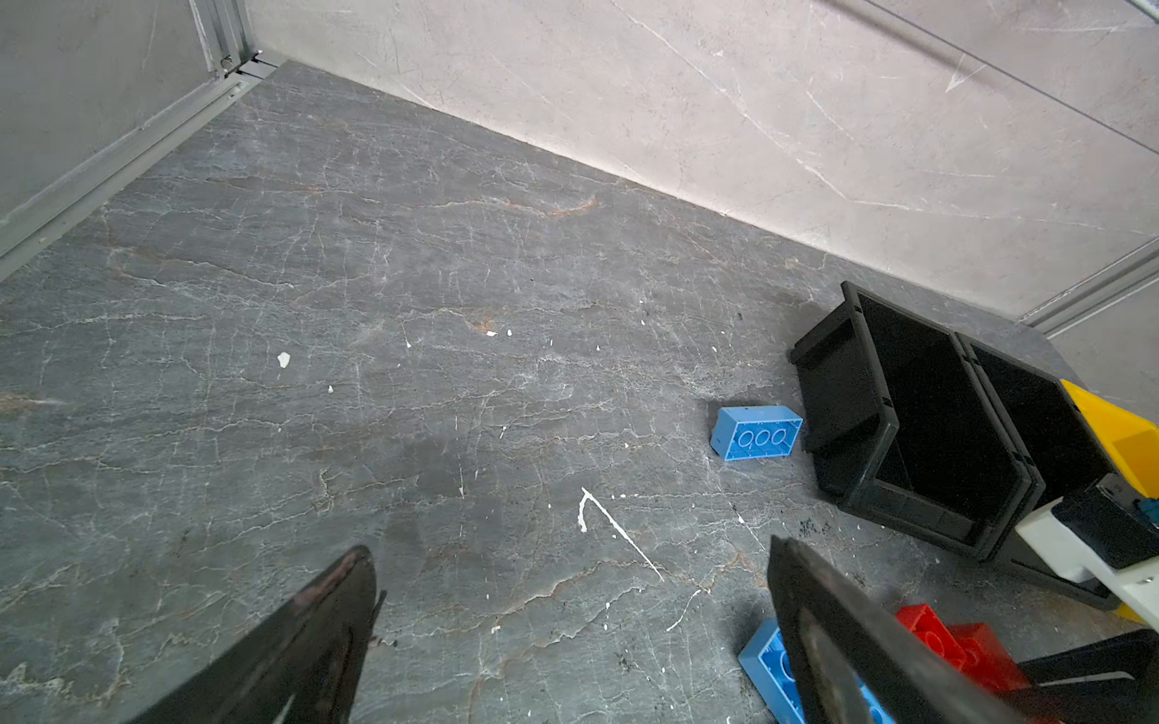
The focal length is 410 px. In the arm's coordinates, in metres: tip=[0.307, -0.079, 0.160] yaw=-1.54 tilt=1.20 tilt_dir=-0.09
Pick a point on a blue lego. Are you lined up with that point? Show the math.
Blue lego: at (754, 431)
Going straight down, the gripper lands at: (487, 653)
Offset right in the image ≈ 0.176 m
Offset up in the image ≈ 0.127 m
Image right, in the arm's axes = (cos(yaw), sin(yaw)) = (cos(-1.54), sin(-1.54)) = (0.031, -1.000)
Image up, in the arm's axes = (-sin(yaw), cos(yaw)) = (1.000, 0.031)
Move = offset right * image right + offset up * image up = 0.176 * (0.031, -1.000) + 0.127 * (1.000, 0.031) = (0.132, -0.172) m
New position = tip + move = (0.307, -0.079) + (0.132, -0.172) = (0.439, -0.251) m
Length of the move = sqrt(0.132^2 + (-0.172)^2) = 0.217 m
Lined up (within 0.02 m)? 0.217 >= 0.02, so no
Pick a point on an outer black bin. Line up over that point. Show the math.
Outer black bin: at (911, 446)
Going straight down, the gripper lands at: (487, 653)
Offset right in the image ≈ 0.361 m
Offset up in the image ≈ 0.148 m
Image right, in the arm's axes = (cos(yaw), sin(yaw)) = (cos(-1.54), sin(-1.54)) = (0.031, -1.000)
Image up, in the arm's axes = (-sin(yaw), cos(yaw)) = (1.000, 0.031)
Move = offset right * image right + offset up * image up = 0.361 * (0.031, -1.000) + 0.148 * (1.000, 0.031) = (0.159, -0.356) m
New position = tip + move = (0.307, -0.079) + (0.159, -0.356) = (0.466, -0.435) m
Length of the move = sqrt(0.159^2 + (-0.356)^2) = 0.390 m
Lined up already (within 0.02 m)? 0.390 >= 0.02, so no
